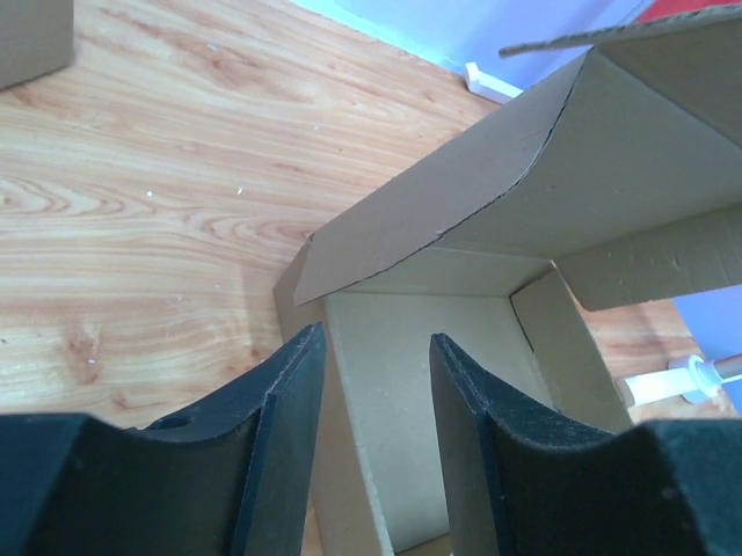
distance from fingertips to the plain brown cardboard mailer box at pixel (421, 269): 20.5 centimeters
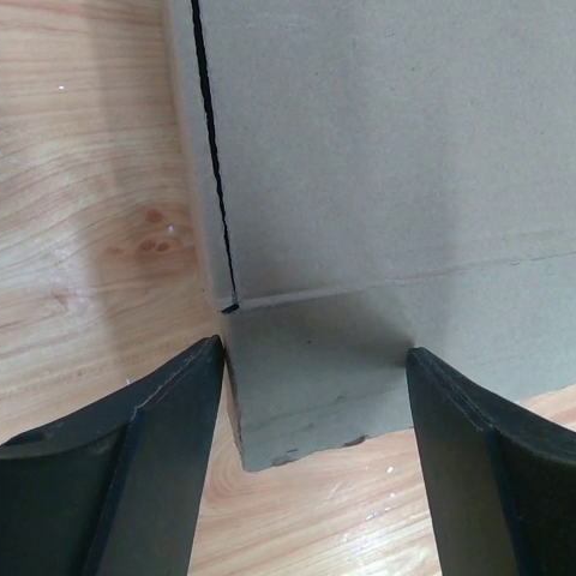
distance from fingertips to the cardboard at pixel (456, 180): 6.9 centimeters
